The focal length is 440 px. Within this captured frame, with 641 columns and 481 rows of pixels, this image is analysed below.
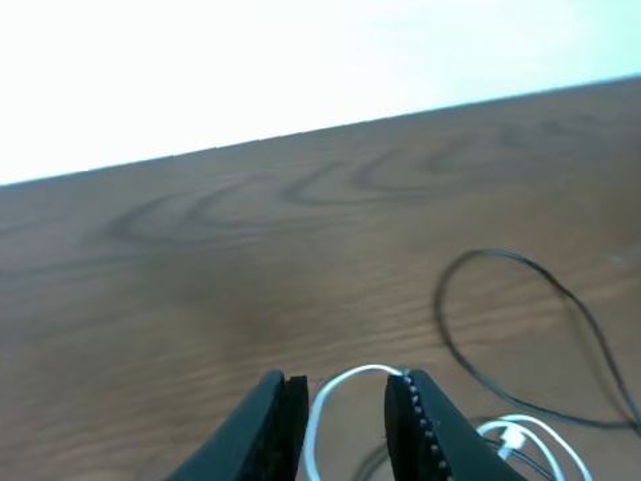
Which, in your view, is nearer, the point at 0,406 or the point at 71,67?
the point at 0,406

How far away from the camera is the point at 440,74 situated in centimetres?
59.6

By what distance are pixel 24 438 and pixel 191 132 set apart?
1.168 ft

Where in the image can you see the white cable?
(333, 384)

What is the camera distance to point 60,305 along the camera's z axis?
44.0 cm

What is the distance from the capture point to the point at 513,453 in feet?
1.243

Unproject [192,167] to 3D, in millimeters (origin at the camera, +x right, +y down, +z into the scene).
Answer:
(-158, -91, 551)

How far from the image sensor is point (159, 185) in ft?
1.749

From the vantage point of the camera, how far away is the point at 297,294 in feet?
1.507

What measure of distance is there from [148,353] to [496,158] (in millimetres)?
496

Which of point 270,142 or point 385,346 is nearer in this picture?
point 385,346

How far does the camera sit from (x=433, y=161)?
0.583 m

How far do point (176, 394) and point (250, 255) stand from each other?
15.8 centimetres

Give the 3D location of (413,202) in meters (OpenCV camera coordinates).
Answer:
(0.117, -0.048, 0.539)

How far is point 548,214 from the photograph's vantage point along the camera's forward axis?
0.542 m

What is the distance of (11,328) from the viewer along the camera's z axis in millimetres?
425

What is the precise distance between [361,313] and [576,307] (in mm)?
244
